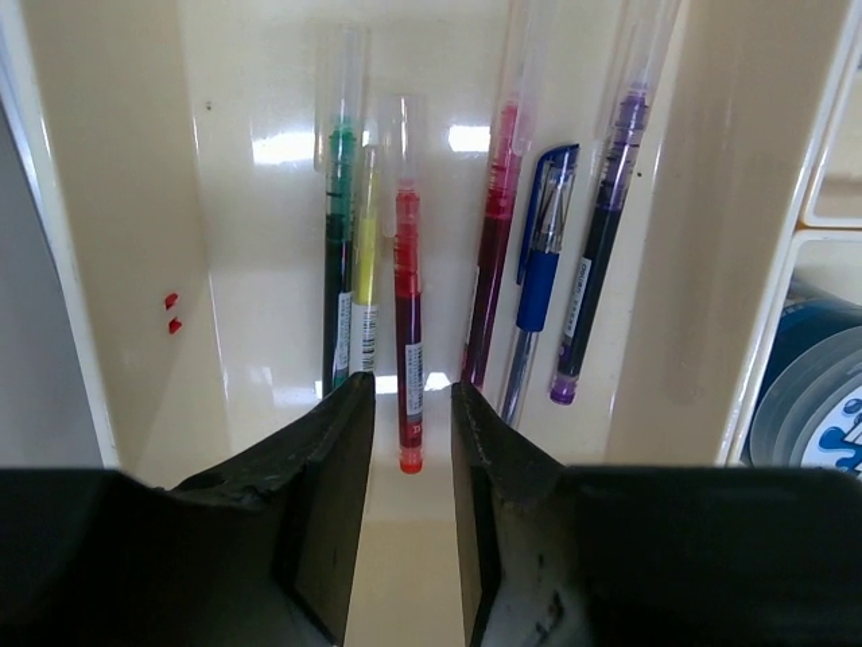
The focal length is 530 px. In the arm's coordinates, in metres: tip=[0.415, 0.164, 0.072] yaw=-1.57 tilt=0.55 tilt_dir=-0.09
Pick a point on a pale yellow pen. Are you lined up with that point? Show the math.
Pale yellow pen: pixel (367, 225)
Going straight down, the gripper lands at: (408, 331)
Gap right in the image ~ -0.014 m
Gap up in the image ~ 0.038 m
Image right, in the arm's axes = (cos(yaw), sin(yaw)) = (cos(-1.57), sin(-1.57)) = (0.001, -1.000)
Image up, in the arm's axes = (-sin(yaw), cos(yaw)) = (1.000, 0.001)
Move = gap right * image right + gap up * image up = -0.014 * (0.001, -1.000) + 0.038 * (1.000, 0.001) = (0.038, 0.014) m
Target = tip + move = (0.415, 0.164) + (0.038, 0.014) = (0.453, 0.178) m
Length of the move = sqrt(0.038**2 + 0.014**2) = 0.040 m
Lined up (within 0.02 m)? 0.040 >= 0.02, so no
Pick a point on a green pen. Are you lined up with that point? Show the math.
Green pen: pixel (340, 120)
Going straight down, the gripper lands at: (408, 331)
Gap right in the image ~ -0.022 m
Gap up in the image ~ 0.072 m
Image right, in the arm's axes = (cos(yaw), sin(yaw)) = (cos(-1.57), sin(-1.57)) = (0.001, -1.000)
Image up, in the arm's axes = (-sin(yaw), cos(yaw)) = (1.000, 0.001)
Move = gap right * image right + gap up * image up = -0.022 * (0.001, -1.000) + 0.072 * (1.000, 0.001) = (0.072, 0.022) m
Target = tip + move = (0.415, 0.164) + (0.072, 0.022) = (0.487, 0.186) m
Length of the move = sqrt(0.072**2 + 0.022**2) = 0.075 m
Lined up (within 0.02 m)? 0.075 >= 0.02, so no
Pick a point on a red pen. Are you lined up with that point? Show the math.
Red pen: pixel (402, 135)
Going straight down, the gripper lands at: (408, 331)
Gap right in the image ~ -0.002 m
Gap up in the image ~ 0.067 m
Image right, in the arm's axes = (cos(yaw), sin(yaw)) = (cos(-1.57), sin(-1.57)) = (0.001, -1.000)
Image up, in the arm's axes = (-sin(yaw), cos(yaw)) = (1.000, 0.001)
Move = gap right * image right + gap up * image up = -0.002 * (0.001, -1.000) + 0.067 * (1.000, 0.001) = (0.067, 0.002) m
Target = tip + move = (0.415, 0.164) + (0.067, 0.002) = (0.482, 0.166) m
Length of the move = sqrt(0.067**2 + 0.002**2) = 0.067 m
Lined up (within 0.02 m)? 0.067 >= 0.02, so no
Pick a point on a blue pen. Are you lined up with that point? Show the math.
Blue pen: pixel (555, 169)
Going straight down, the gripper lands at: (408, 331)
Gap right in the image ~ 0.049 m
Gap up in the image ~ 0.057 m
Image right, in the arm's axes = (cos(yaw), sin(yaw)) = (cos(-1.57), sin(-1.57)) = (0.001, -1.000)
Image up, in the arm's axes = (-sin(yaw), cos(yaw)) = (1.000, 0.001)
Move = gap right * image right + gap up * image up = 0.049 * (0.001, -1.000) + 0.057 * (1.000, 0.001) = (0.057, -0.049) m
Target = tip + move = (0.415, 0.164) + (0.057, -0.049) = (0.472, 0.115) m
Length of the move = sqrt(0.057**2 + (-0.049)**2) = 0.075 m
Lined up (within 0.02 m)? 0.075 >= 0.02, so no
